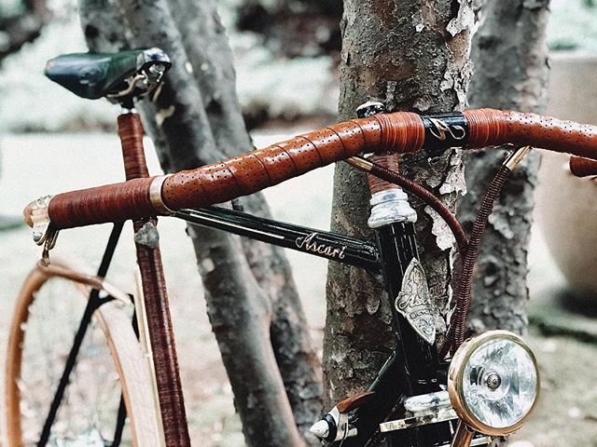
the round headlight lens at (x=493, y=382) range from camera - 89 cm
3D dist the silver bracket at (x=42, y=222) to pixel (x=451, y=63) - 43 cm
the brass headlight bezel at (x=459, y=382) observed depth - 87 cm
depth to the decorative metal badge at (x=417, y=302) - 96 cm
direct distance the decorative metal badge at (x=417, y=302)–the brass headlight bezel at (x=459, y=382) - 11 cm
